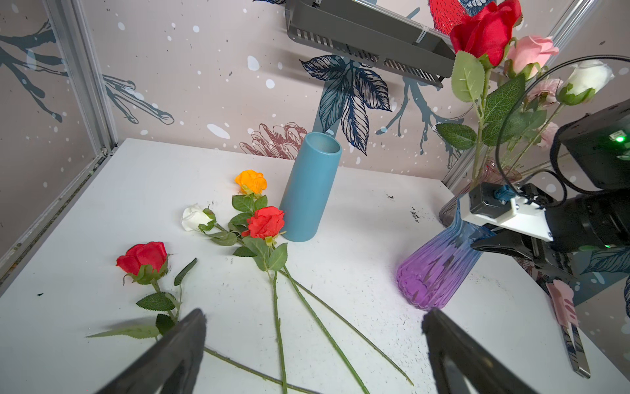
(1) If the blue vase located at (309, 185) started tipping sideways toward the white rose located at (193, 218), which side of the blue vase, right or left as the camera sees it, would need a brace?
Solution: left
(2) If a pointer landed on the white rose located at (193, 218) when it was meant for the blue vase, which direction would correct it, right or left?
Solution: right
